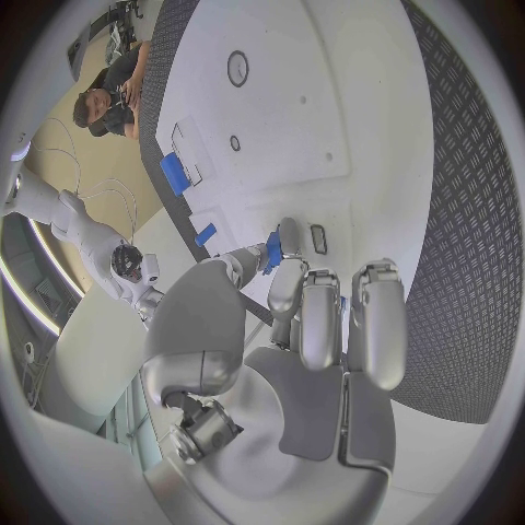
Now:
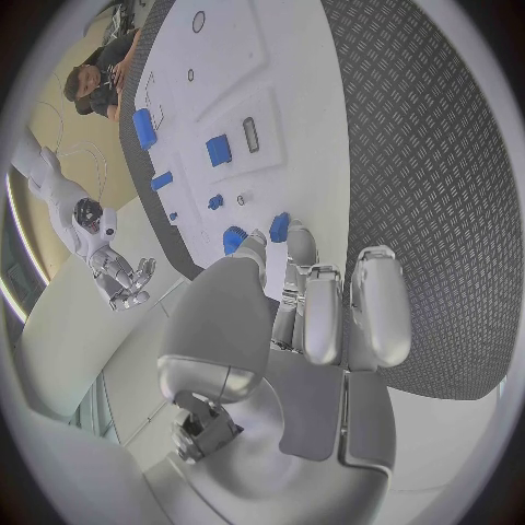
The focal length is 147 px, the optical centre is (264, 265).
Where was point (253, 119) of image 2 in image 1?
[322, 226]
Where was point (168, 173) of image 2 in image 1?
[211, 226]
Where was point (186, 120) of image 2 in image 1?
[230, 185]
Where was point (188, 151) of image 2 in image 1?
[235, 213]
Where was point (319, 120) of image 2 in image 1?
[391, 249]
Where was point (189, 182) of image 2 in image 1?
[236, 238]
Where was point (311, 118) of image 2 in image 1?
[383, 244]
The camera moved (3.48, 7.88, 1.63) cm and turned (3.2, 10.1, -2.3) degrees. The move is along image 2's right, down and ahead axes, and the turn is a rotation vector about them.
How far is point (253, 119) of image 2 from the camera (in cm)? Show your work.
In image 1: (322, 226)
Lens distortion: too large to triangulate
Depth ≈ 9.8 cm
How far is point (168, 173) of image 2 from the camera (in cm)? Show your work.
In image 1: (211, 226)
Lens distortion: too large to triangulate
Depth ≈ 19.5 cm
